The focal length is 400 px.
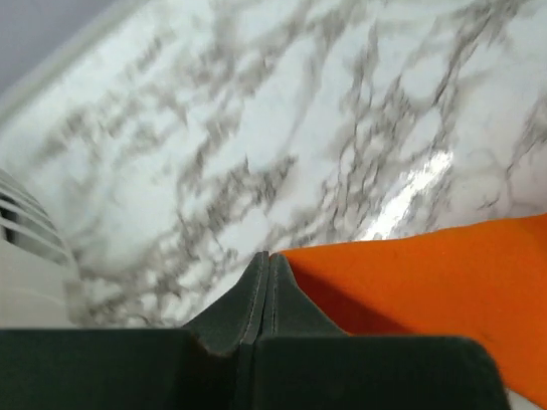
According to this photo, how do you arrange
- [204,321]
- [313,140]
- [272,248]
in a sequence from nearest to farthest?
[204,321] → [272,248] → [313,140]

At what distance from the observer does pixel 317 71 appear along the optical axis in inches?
18.51

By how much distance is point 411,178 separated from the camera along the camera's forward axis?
0.41 m

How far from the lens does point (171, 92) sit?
1.627 ft

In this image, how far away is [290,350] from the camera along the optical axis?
34 millimetres

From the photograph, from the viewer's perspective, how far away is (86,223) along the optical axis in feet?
1.49

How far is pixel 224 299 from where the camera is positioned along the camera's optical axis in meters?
0.10

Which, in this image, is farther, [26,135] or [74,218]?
[26,135]

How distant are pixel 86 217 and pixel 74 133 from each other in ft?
0.39

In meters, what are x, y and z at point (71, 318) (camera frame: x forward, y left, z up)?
(0.420, 0.213, -0.120)

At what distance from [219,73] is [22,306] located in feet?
1.08

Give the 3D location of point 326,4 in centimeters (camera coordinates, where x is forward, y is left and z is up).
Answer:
(50.2, -6.8, 25.6)

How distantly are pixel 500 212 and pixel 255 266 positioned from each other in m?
0.34

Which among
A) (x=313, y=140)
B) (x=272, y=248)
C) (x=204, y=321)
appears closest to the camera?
(x=204, y=321)

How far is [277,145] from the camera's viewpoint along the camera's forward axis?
0.45 meters

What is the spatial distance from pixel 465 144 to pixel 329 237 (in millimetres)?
176

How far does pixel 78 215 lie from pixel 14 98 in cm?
21.1

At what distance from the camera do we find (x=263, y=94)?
47.2 centimetres

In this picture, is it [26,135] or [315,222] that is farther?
[26,135]

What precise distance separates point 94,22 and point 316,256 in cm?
54.4

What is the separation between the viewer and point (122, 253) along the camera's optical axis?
434 mm

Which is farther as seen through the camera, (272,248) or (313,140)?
(313,140)

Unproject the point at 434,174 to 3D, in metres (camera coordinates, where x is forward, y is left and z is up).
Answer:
(0.404, -0.168, 0.032)
